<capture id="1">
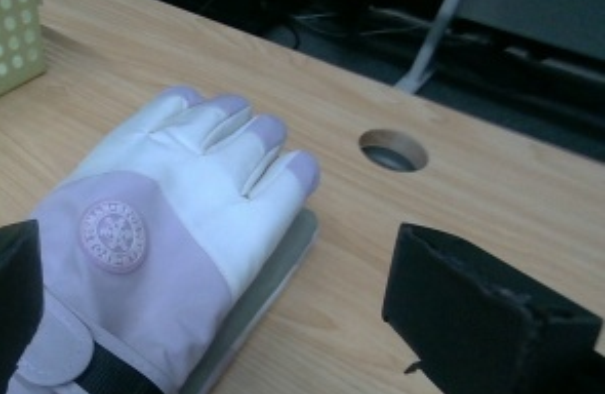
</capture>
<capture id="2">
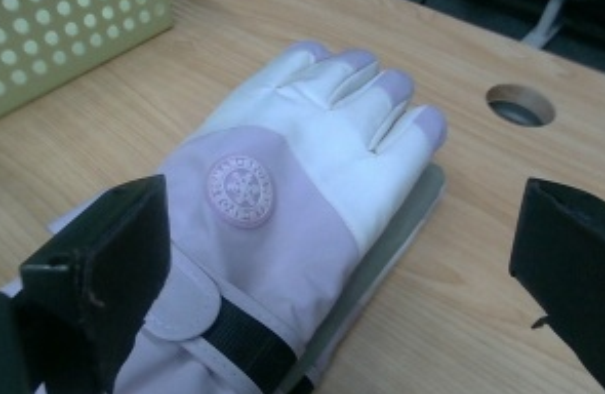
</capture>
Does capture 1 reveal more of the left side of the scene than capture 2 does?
no
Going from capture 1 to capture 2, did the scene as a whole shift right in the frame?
yes
